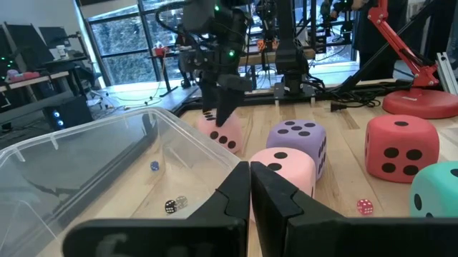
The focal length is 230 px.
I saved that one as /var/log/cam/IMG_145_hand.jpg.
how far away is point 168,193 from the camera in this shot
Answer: 0.389 m
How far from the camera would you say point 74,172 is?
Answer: 0.315 m
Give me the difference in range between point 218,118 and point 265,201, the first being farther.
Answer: 0.353 m
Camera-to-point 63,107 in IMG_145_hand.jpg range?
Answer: 3.163 m
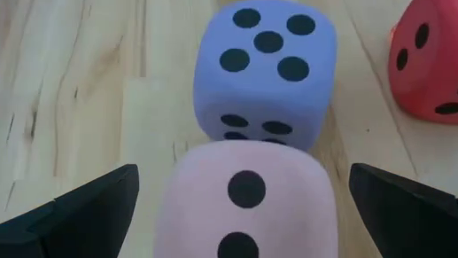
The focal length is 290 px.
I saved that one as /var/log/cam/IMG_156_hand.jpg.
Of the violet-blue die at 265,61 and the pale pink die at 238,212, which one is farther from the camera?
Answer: The violet-blue die
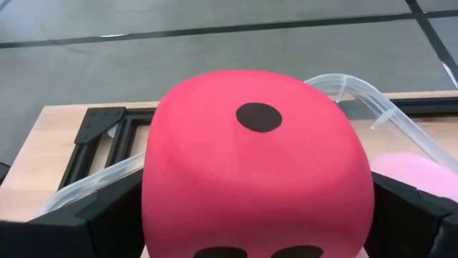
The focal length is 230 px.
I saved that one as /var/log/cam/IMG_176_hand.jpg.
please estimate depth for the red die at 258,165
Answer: 0.072 m
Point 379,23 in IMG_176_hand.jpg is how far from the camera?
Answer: 1.680 m
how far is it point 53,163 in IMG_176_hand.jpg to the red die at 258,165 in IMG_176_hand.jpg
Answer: 0.364 m
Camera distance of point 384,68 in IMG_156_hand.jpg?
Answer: 0.250 m
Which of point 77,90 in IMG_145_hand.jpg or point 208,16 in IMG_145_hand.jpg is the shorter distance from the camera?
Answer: Point 208,16 in IMG_145_hand.jpg
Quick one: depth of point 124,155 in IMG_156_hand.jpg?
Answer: 0.229 m
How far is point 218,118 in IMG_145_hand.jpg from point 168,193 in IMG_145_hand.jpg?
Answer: 0.159 m
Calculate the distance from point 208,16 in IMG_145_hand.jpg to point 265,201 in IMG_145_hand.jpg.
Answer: 0.340 m
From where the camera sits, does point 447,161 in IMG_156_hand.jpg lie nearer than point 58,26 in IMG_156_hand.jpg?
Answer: Yes
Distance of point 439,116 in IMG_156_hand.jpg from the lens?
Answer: 0.213 m
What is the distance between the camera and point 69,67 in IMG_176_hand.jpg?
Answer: 1.746 m
